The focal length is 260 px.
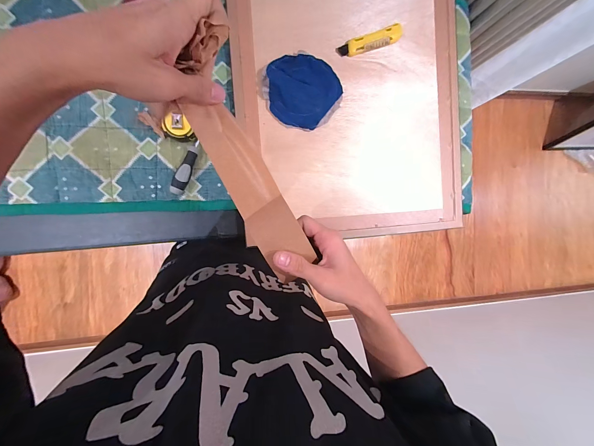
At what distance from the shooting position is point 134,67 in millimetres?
177

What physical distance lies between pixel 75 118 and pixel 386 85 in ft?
2.081

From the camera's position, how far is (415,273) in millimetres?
1465

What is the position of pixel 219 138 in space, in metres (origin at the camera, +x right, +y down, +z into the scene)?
(-0.076, -0.082, 0.252)

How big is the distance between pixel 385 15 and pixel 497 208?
55.48 inches

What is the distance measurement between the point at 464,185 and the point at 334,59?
0.425 m

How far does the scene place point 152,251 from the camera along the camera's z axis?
1.264 m

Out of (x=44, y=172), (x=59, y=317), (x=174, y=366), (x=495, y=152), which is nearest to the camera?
(x=174, y=366)

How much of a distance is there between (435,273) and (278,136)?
1.356m

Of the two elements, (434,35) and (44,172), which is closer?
(44,172)

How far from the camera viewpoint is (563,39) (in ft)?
2.411

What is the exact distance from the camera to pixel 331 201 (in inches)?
22.12

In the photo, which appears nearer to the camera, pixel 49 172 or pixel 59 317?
pixel 49 172

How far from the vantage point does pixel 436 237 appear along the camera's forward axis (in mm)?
1474

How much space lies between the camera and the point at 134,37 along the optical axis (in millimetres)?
171

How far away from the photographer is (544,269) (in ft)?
5.397

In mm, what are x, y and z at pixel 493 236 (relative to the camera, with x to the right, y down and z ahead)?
(1194, 80, 1560)

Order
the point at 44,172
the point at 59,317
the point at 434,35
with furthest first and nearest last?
the point at 59,317
the point at 434,35
the point at 44,172

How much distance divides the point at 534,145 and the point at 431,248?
89.0cm

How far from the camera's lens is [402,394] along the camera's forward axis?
285 millimetres

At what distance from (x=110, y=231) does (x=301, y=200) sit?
15.28 inches

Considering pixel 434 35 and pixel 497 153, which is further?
pixel 497 153

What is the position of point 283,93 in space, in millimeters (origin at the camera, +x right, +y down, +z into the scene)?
(-27, -261, 522)
